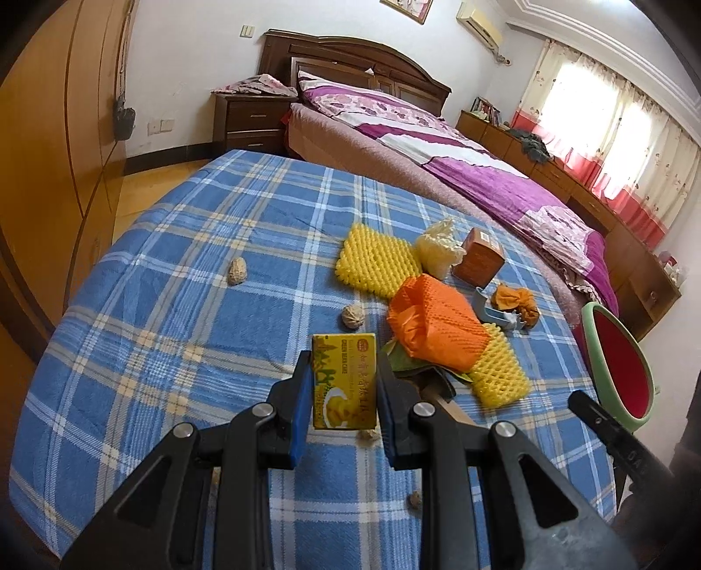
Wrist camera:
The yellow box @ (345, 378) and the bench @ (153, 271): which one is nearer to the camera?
The yellow box is nearer the lens.
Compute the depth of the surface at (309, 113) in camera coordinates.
Somewhere near 129.9 cm.
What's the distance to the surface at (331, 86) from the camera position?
Depth: 145.2 cm.
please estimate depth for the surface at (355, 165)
Around 111.2 cm.
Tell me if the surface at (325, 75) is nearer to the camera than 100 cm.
No
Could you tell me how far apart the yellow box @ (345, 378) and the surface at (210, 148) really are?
The distance is about 200.9 cm.
